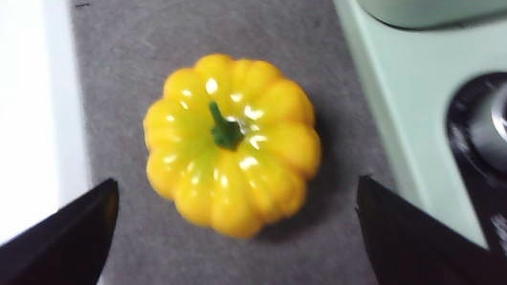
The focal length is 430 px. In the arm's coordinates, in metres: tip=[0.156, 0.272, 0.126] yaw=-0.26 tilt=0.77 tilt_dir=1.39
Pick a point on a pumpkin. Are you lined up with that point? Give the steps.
Pumpkin: pixel (231, 142)
Going straight down, the gripper lands at: (248, 215)
Error right in the picture ≈ -0.006 m
Error up in the picture ≈ 0.028 m
Picture right, in the arm's axes = (cos(yaw), sin(yaw)) = (cos(-0.26), sin(-0.26)) = (0.966, -0.257)
Picture up, in the arm's axes = (-sin(yaw), cos(yaw)) = (0.257, 0.966)
Move = error right * picture right + error up * picture up = -0.006 * (0.966, -0.257) + 0.028 * (0.257, 0.966) = (0.001, 0.029) m
New position = tip + move = (0.156, 0.272) + (0.001, 0.029) = (0.157, 0.301) m
Distance to move = sqrt(0.001^2 + 0.029^2) = 0.029 m
Lined up (within 0.02 m)? 0.029 >= 0.02, so no
